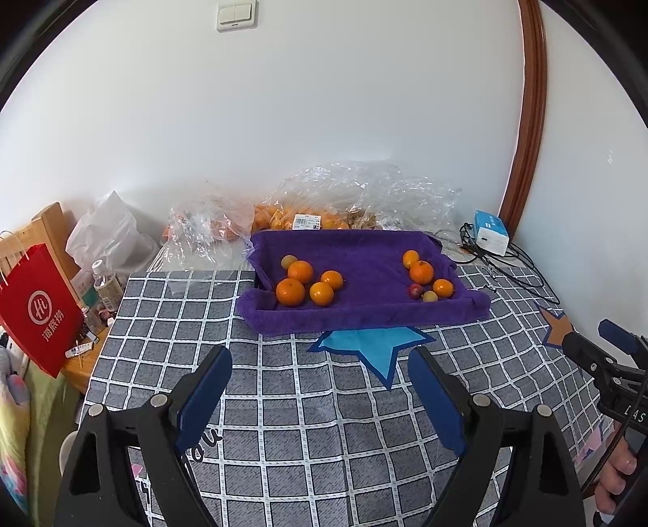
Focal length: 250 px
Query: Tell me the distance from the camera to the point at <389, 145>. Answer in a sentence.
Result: The point at <389, 145> has a depth from the camera of 52 cm.
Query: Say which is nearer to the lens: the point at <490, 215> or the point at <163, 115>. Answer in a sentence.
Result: In this photo, of the point at <490, 215> and the point at <163, 115>, the one closer to the camera is the point at <163, 115>.
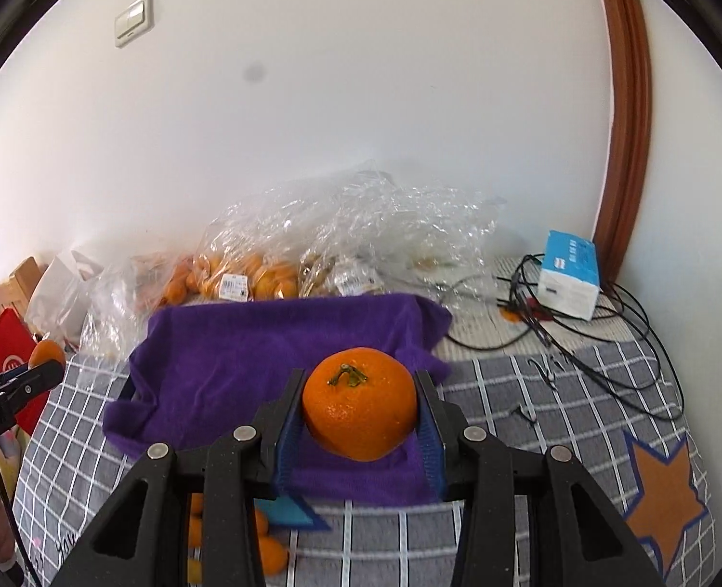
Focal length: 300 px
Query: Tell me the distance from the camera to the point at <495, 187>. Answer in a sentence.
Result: The point at <495, 187> has a depth from the camera of 41 cm.
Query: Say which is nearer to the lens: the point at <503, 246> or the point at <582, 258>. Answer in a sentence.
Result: In this photo, of the point at <503, 246> and the point at <582, 258>, the one closer to the camera is the point at <582, 258>.
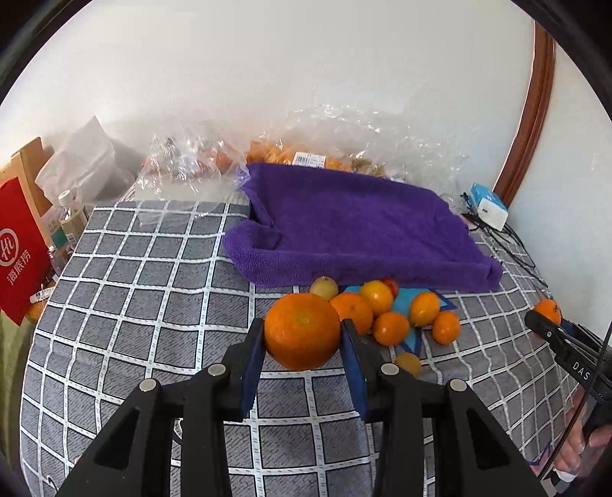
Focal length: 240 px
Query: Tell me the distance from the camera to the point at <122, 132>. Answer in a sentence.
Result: The point at <122, 132> has a depth from the camera of 38 cm.
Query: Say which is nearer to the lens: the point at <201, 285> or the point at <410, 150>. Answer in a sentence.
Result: In this photo, of the point at <201, 285> and the point at <410, 150>, the one closer to the camera is the point at <201, 285>.
